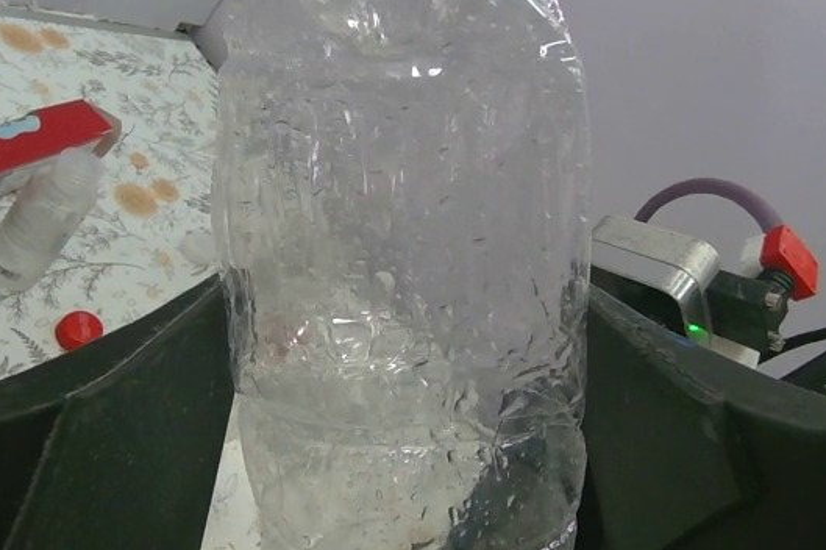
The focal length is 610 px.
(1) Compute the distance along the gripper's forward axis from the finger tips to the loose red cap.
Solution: approx. 128mm
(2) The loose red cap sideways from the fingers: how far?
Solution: left 233mm
